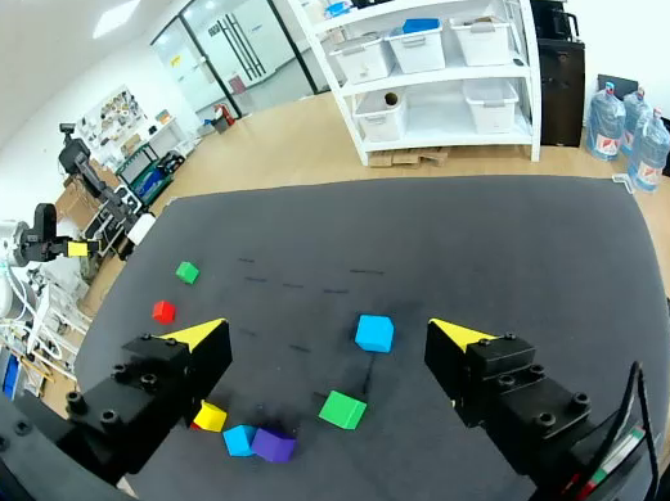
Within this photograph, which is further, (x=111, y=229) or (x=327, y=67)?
(x=111, y=229)

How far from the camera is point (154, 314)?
41.3 centimetres

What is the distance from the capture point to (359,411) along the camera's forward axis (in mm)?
230

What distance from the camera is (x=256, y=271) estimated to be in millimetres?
425

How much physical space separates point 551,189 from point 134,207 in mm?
3757

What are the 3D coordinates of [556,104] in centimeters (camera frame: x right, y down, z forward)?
(124.4, -78.1, 97.0)

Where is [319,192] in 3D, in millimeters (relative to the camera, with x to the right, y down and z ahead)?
(-28, -107, 489)

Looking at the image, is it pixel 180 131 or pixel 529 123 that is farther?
pixel 180 131

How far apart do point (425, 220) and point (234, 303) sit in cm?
30.8

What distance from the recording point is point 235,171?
2524mm

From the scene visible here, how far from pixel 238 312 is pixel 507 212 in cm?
40.7

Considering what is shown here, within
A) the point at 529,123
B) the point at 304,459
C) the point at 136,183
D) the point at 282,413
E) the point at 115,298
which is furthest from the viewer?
the point at 136,183

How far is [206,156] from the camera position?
3.270 meters

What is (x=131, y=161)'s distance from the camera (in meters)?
2.875

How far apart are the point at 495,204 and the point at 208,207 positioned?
0.628 m

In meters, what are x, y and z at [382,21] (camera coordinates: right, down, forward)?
(0.295, -1.404, 1.212)

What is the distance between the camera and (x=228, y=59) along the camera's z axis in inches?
115.58

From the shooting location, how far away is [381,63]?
114.7cm

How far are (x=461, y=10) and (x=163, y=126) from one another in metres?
4.191

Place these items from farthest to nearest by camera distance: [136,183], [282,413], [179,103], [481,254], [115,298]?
1. [179,103]
2. [136,183]
3. [115,298]
4. [481,254]
5. [282,413]

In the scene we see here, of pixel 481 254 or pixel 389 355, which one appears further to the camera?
pixel 481 254

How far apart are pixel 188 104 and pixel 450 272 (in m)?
4.957

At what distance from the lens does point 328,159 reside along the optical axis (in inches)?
78.40
